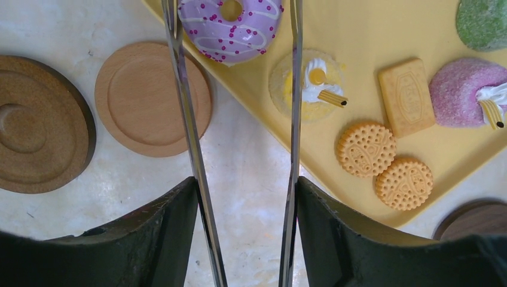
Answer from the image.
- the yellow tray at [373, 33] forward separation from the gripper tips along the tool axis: 0.111 m.
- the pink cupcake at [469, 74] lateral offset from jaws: 0.160 m to the right.
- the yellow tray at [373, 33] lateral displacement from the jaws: 0.096 m to the right.
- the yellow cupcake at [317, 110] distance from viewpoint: 0.186 m.
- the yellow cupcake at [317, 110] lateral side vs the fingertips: Right.
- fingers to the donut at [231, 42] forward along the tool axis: 0.075 m.
